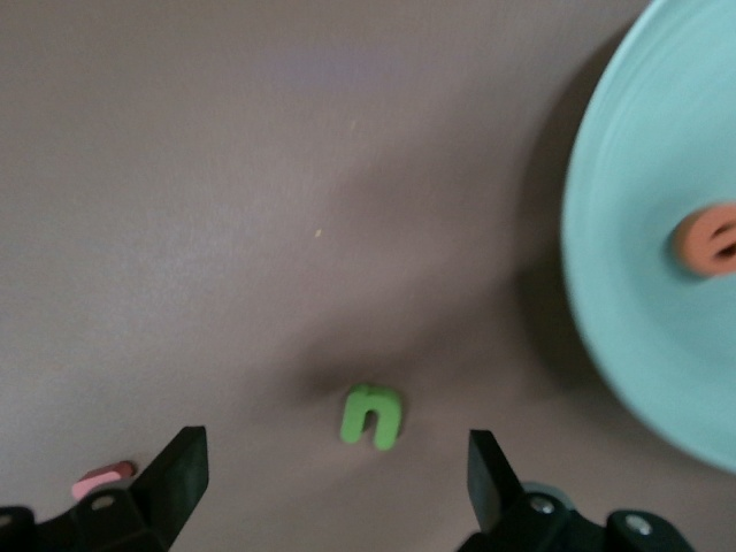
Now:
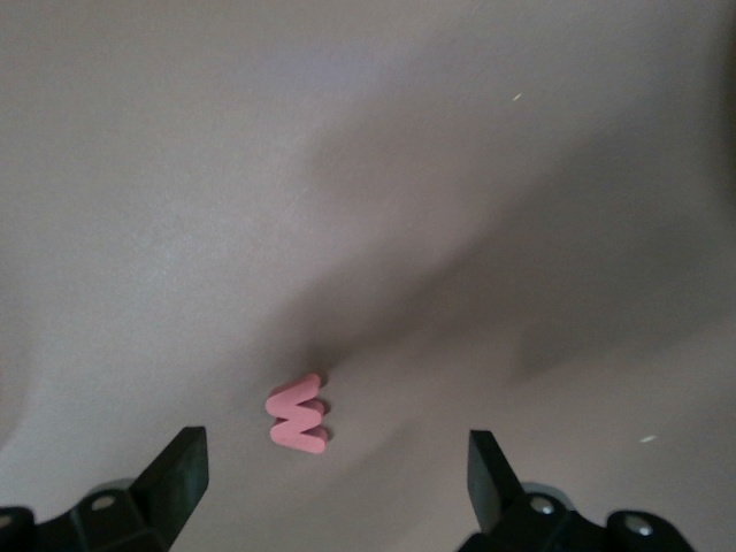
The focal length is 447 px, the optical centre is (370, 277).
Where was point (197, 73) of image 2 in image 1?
[28, 178]
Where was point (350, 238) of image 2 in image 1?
[162, 342]
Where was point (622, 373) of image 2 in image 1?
[421, 499]
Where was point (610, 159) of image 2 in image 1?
[407, 298]
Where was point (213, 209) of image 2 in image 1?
[38, 301]
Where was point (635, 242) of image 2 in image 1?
[432, 377]
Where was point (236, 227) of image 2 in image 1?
[58, 319]
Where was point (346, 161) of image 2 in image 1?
[161, 272]
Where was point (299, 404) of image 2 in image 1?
hidden
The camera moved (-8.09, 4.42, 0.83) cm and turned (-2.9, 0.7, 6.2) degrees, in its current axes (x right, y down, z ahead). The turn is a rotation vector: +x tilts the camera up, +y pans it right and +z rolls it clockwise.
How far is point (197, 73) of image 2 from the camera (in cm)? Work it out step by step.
In image 1: (28, 178)
Lens distortion: small
Without the rotation = (28, 178) rotated by (2.9, -0.7, -6.2) degrees = (5, 192)
Disparity in x = 5 - 197 = -192 px
Pixels from centre = 5 - 370 = -365 px
Depth = (focal length × move right - pixels from centre × move ahead) / disparity = (447 × (-8.09) - (-365) × 0.83) / (-192) = (-3616.23 - (-302.95)) / (-192) = -3313.28 / (-192) = 17.3 cm
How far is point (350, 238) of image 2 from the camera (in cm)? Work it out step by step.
In image 1: (162, 342)
Lens distortion: small
Without the rotation = (162, 342) rotated by (2.9, -0.7, -6.2) degrees = (164, 342)
Disparity in x = 164 - 350 = -186 px
Pixels from centre = 164 - 370 = -206 px
Depth = (focal length × move right - pixels from centre × move ahead) / disparity = (447 × (-8.09) - (-206) × 0.83) / (-186) = (-3616.23 - (-170.98)) / (-186) = -3445.25 / (-186) = 18.5 cm
